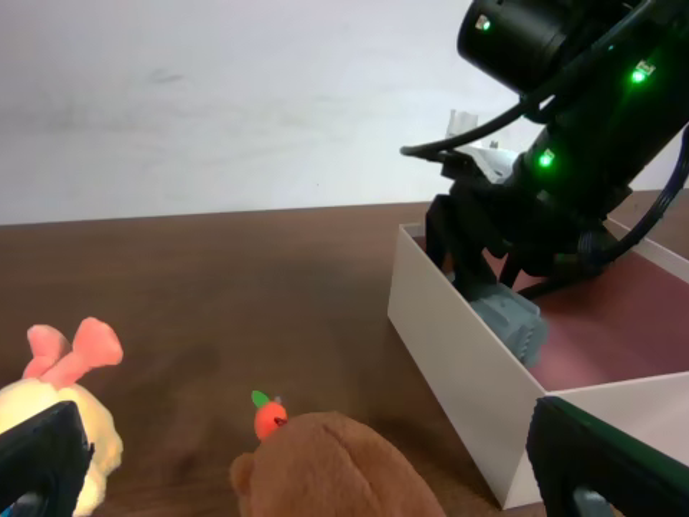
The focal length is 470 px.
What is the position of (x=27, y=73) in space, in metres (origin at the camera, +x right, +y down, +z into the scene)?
(-0.347, -0.202, 0.484)

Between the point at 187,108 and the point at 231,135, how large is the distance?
61 millimetres

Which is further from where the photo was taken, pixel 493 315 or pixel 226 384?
pixel 226 384

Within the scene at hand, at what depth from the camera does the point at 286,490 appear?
18.9cm

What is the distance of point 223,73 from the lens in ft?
1.757

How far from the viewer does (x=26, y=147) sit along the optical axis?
516 millimetres

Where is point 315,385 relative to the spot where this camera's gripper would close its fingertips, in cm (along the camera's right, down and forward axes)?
(-1.5, 6.2, 25.5)

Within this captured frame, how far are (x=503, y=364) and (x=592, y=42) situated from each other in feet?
0.570

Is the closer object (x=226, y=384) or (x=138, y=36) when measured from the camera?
(x=226, y=384)

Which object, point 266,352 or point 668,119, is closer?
point 668,119

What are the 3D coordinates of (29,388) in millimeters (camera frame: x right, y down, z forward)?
(-166, 68, 232)

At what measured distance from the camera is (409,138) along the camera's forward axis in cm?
63.4

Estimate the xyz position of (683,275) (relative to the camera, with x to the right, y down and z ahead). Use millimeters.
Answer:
(250, 12, 359)

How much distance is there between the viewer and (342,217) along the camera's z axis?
623 mm

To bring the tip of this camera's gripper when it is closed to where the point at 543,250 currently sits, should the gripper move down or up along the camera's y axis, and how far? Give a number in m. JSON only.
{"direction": "up", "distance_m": 0.039}

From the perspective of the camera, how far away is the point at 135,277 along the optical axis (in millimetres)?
461

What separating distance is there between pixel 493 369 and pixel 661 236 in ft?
1.618

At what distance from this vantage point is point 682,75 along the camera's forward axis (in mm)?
227

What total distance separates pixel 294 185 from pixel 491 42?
1.261 ft

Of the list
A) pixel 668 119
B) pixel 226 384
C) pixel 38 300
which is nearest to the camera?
pixel 668 119

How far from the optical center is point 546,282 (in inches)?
14.13

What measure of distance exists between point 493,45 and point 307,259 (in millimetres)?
303

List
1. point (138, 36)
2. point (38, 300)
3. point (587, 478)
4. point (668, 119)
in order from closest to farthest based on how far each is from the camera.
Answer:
point (587, 478) < point (668, 119) < point (38, 300) < point (138, 36)

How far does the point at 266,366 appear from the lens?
1.190ft

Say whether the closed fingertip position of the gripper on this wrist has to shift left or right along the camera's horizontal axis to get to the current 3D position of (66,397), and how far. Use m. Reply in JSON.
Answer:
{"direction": "left", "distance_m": 0.142}

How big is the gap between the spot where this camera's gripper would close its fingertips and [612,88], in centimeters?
23.9
